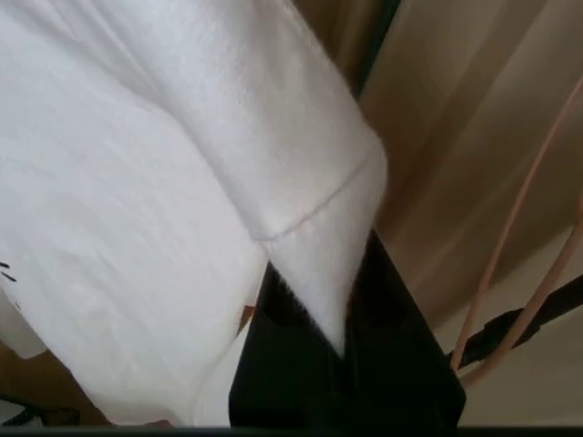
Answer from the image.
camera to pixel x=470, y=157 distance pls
Approximately 607 mm

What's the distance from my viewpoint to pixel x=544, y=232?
Approximately 554 mm

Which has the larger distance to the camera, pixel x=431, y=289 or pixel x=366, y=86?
Pixel x=431, y=289

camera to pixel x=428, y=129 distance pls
Approximately 721 mm

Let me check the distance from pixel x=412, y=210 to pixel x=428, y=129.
Approximately 159 mm

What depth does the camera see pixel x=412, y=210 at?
Approximately 775 mm

